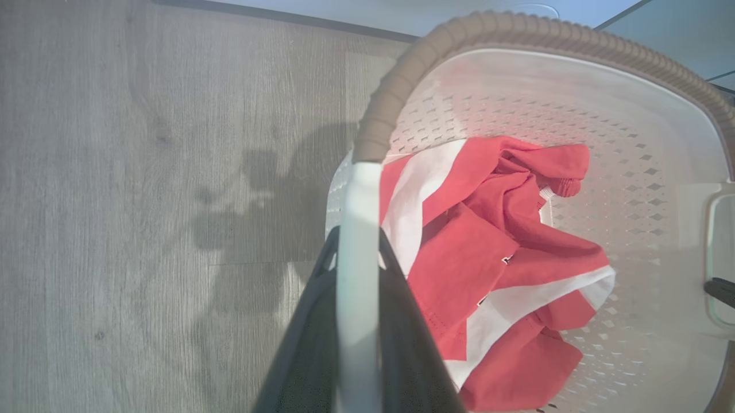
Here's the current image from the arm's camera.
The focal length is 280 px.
<question>Less than 5cm between the lens and the white loop handle at pixel x=358, y=195? (Y/N)</question>
<answer>N</answer>
<question>How much distance separates the camera from the spot at x=360, y=275?</question>
<answer>about 7.3cm</answer>
<question>What distance is the spot at x=64, y=75 from the camera at?</question>
<answer>about 33.3cm</answer>
<question>Can you measure the white loop handle at pixel x=358, y=195 to the spot at x=64, y=75?</question>
<answer>about 48.1cm</answer>
<question>which of the spot at x=462, y=198 and the spot at x=79, y=47 does the camera see from farther away</question>
<answer>the spot at x=79, y=47</answer>
<question>Report the point-to-point distance between the spot at x=86, y=250 and the spot at x=162, y=238.</question>
<answer>about 8.6cm</answer>
<question>Distance of the spot at x=79, y=47 relative to the spot at x=462, y=198?</question>
<answer>about 49.7cm</answer>
